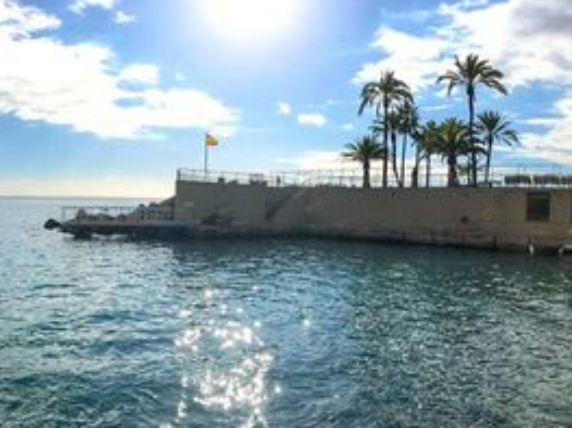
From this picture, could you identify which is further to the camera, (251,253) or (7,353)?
(251,253)

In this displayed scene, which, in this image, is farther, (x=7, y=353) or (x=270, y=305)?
(x=270, y=305)

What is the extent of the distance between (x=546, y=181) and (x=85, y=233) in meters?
35.7

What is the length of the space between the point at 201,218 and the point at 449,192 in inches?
793

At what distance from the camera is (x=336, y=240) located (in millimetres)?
65847

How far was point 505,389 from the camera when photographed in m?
16.2

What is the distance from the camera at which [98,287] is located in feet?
104

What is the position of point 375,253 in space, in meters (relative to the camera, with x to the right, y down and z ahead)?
(5.25, 2.51, 53.78)

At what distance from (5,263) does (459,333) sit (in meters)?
27.8

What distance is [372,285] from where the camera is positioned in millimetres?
34852

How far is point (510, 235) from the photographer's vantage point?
5910 cm

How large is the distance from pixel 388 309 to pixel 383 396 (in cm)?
1226

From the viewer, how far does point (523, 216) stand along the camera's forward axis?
62.3 metres

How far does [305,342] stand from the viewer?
2090 centimetres

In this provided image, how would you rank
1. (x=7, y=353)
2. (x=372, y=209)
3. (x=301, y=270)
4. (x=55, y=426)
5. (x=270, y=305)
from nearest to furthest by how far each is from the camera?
(x=55, y=426) < (x=7, y=353) < (x=270, y=305) < (x=301, y=270) < (x=372, y=209)

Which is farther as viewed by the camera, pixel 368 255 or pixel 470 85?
pixel 470 85

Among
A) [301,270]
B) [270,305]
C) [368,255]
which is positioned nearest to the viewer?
[270,305]

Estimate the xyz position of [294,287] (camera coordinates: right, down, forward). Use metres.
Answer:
(0.11, 3.02, 33.53)

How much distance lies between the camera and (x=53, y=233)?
75091 mm

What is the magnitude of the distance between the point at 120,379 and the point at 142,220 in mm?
52834

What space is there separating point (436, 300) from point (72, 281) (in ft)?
48.5

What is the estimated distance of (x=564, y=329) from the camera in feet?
79.7

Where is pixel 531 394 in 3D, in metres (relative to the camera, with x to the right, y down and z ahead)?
(4.32, 3.31, 15.91)
